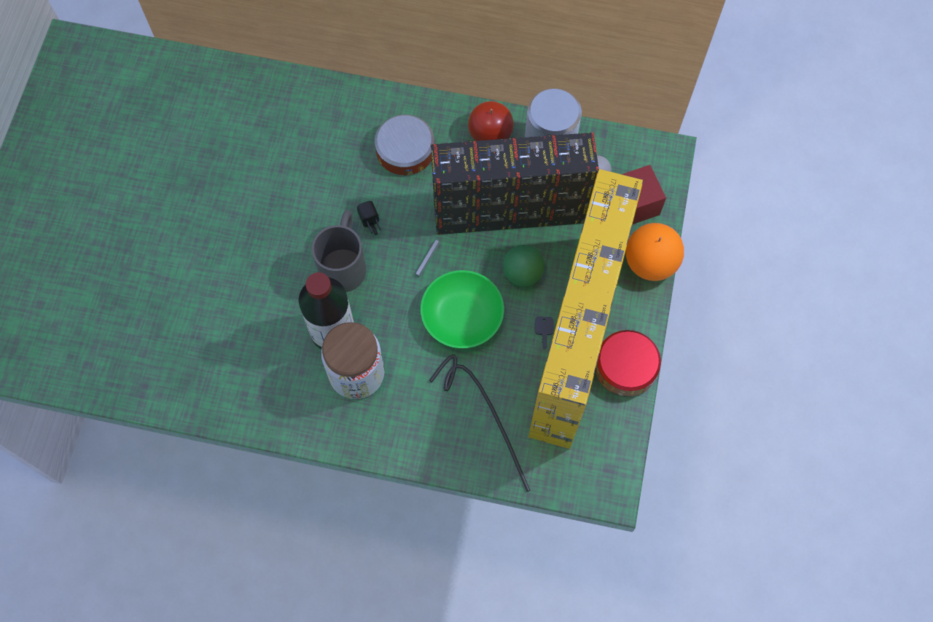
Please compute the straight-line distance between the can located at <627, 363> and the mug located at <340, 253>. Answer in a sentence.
The mug located at <340, 253> lies at a distance from the can located at <627, 363> of about 1.4 ft.
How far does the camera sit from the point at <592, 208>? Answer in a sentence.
The point at <592, 208> appears at a camera distance of 4.6 ft.
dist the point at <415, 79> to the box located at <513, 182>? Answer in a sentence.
The vector from the point at <415, 79> to the box located at <513, 182> has a length of 2.4 ft.
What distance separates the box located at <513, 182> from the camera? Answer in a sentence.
The camera depth at the box located at <513, 182> is 4.8 ft.
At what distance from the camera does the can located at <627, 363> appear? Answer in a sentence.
Judging by eye, the can located at <627, 363> is 4.9 ft from the camera.
